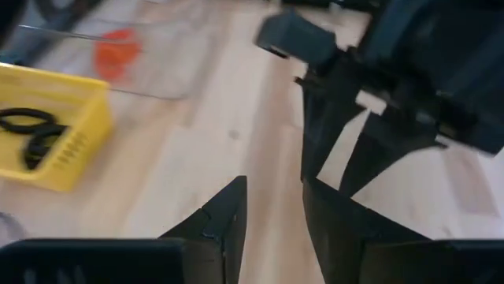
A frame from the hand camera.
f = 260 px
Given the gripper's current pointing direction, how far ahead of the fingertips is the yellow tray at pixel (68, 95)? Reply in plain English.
Something like 0.180m.
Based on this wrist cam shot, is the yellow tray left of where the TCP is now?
Yes.
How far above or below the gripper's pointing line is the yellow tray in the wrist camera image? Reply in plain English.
A correction of 0.011m up.
